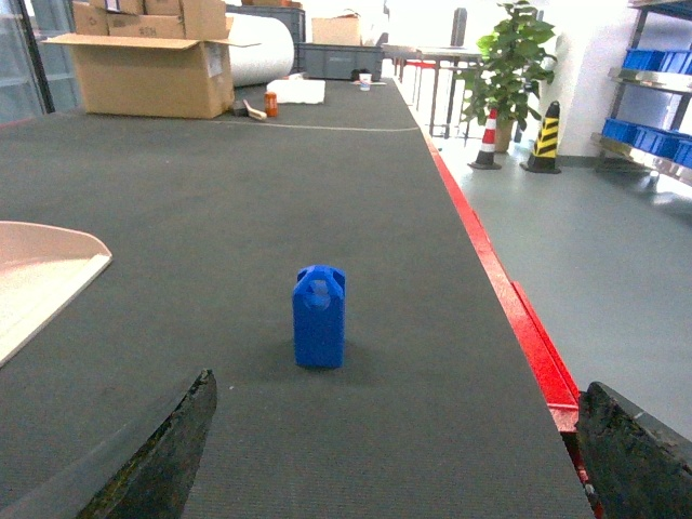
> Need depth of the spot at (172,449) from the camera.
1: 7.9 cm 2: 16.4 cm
1
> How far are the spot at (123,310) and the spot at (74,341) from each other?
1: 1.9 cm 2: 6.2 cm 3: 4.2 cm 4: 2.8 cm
2
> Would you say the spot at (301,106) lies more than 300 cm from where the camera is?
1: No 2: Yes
1
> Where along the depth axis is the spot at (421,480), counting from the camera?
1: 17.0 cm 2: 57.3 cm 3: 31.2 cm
3
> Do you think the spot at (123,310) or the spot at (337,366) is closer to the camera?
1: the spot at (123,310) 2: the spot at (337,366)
2
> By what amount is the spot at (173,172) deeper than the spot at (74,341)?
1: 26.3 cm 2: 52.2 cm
2
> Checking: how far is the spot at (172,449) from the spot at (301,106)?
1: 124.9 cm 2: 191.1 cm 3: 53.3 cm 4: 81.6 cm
2
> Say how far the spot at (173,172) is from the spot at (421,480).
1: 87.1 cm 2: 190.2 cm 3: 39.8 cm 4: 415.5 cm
1
